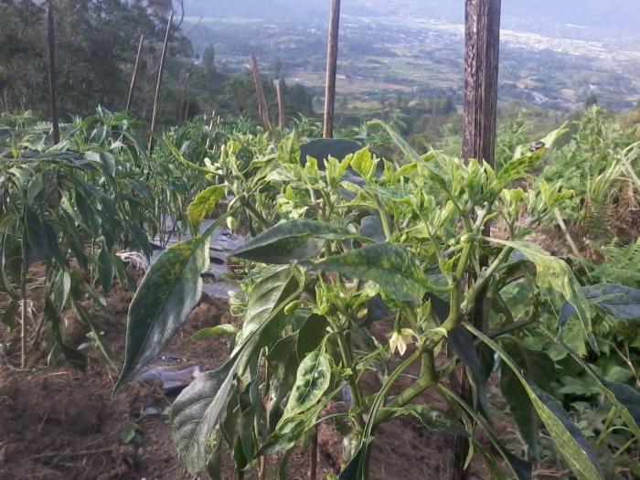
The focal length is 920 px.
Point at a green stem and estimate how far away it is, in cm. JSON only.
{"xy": [351, 378], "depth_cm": 60.1}
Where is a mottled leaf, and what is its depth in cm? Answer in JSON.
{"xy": [164, 302], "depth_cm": 53.5}
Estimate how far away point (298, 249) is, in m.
0.521
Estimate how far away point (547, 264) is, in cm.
48.9
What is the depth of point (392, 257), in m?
0.494
